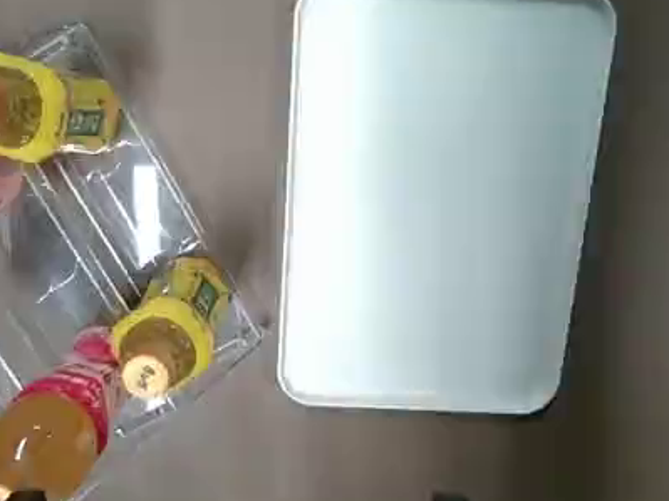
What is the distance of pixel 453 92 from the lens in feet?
1.879

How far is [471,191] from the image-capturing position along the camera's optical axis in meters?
0.590

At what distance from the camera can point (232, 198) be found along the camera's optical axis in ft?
1.887

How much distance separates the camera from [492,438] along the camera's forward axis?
63.6cm

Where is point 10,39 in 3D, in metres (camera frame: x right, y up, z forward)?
(-0.273, 0.178, 0.536)

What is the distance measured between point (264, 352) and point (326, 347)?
0.191ft

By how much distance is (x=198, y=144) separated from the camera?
56.4 centimetres

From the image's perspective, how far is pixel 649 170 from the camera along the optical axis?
599mm

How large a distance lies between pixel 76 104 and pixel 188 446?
346 millimetres

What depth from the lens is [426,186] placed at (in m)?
0.586

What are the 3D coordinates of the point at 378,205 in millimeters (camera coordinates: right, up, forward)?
(37, 39, 585)

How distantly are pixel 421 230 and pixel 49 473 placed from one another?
37.2 centimetres

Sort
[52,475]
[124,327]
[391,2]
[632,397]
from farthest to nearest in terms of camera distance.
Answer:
[632,397], [391,2], [124,327], [52,475]

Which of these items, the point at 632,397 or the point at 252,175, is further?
the point at 632,397

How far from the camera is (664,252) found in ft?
2.014

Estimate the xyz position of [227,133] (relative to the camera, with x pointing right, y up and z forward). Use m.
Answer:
(-0.094, 0.101, 0.565)

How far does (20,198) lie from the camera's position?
0.558 metres

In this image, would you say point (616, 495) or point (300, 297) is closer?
point (300, 297)

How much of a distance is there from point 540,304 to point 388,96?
235 millimetres

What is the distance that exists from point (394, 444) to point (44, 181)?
1.337ft

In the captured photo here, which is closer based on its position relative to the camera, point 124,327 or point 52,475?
point 52,475

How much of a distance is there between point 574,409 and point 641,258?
0.154 m

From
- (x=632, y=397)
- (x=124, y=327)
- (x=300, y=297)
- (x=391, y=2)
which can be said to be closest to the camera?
(x=124, y=327)
